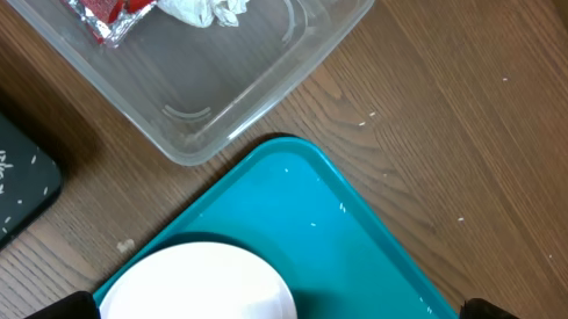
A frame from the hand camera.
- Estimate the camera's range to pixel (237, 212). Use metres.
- 0.352 m.
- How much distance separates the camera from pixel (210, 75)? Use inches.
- 13.1 in.
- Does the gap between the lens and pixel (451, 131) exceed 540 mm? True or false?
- False.
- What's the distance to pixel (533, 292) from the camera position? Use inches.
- 18.1 in.
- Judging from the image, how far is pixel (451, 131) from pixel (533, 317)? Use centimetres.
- 27.2 cm.
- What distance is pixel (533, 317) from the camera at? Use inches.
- 18.2 in.
